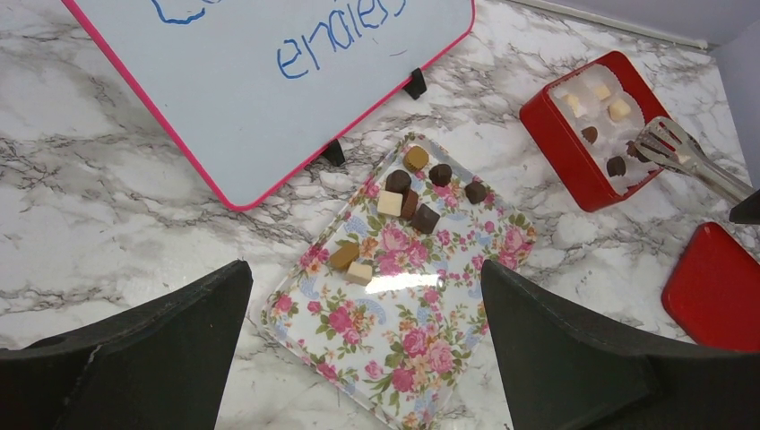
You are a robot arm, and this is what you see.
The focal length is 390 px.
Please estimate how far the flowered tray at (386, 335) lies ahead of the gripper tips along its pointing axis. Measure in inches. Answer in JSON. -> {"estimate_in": 3.6}
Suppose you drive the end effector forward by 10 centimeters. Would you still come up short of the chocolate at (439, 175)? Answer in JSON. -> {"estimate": true}
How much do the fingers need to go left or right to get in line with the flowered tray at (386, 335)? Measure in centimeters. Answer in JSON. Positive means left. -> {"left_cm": -1.1}
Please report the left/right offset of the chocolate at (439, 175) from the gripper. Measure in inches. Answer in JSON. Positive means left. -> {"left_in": -3.1}
